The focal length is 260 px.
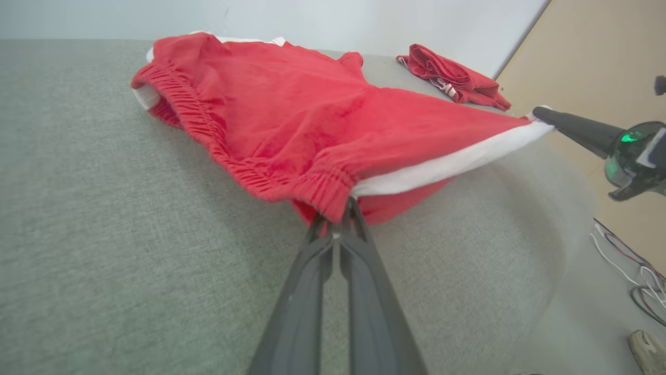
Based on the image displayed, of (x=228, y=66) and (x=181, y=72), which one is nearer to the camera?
(x=181, y=72)

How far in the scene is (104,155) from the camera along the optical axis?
6.01 inches

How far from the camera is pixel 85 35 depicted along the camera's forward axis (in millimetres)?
365

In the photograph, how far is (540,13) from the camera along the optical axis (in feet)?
3.36

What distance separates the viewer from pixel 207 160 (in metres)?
0.17

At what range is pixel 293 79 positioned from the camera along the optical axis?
0.25 metres

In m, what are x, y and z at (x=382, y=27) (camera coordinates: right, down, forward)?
(0.129, -0.458, 0.663)

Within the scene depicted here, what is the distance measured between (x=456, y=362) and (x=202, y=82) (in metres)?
0.26

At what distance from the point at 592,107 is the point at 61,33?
1569mm

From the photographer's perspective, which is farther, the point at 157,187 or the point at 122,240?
the point at 157,187

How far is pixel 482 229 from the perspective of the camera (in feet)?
0.79

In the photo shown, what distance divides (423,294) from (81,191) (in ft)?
0.72

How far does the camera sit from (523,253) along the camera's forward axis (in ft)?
0.80

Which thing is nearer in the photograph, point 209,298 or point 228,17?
point 209,298

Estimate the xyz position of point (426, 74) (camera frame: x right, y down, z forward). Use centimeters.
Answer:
(16.9, -22.6, 45.6)

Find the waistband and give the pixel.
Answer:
(311,183)

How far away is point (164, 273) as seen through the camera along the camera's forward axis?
125mm

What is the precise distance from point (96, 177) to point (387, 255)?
190mm
